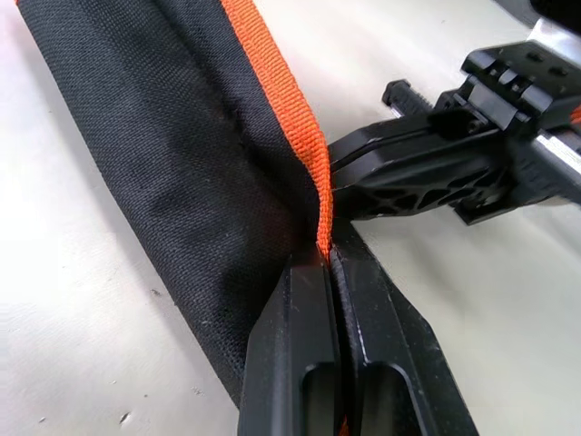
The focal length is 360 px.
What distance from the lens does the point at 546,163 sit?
0.384 ft

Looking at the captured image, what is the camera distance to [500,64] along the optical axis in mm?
126

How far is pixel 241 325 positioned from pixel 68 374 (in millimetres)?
49

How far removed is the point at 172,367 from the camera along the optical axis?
3.87 inches

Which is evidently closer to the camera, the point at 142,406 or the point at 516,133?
the point at 142,406

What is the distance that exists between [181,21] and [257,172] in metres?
0.061

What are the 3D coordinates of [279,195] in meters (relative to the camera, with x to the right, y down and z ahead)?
(-0.004, -0.006, 0.107)

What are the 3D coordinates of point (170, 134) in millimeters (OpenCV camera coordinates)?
(-34, -23, 100)

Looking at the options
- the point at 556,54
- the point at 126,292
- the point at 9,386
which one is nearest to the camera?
the point at 9,386

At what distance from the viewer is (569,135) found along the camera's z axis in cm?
11.8

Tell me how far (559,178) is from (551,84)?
31 mm

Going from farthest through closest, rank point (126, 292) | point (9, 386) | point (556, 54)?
point (556, 54), point (126, 292), point (9, 386)

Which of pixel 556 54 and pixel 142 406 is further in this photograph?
pixel 556 54

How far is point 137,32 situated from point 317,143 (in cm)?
7.0

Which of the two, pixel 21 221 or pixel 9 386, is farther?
pixel 21 221

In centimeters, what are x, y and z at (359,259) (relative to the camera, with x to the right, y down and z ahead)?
(1.4, 0.9, 7.6)

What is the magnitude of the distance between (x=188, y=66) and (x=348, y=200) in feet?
0.216

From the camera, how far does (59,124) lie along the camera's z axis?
12.7cm

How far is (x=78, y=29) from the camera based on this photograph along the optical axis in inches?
4.41

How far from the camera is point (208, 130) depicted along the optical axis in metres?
0.105

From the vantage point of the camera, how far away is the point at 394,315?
63 millimetres

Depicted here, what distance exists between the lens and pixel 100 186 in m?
0.119

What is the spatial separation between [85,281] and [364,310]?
0.083m
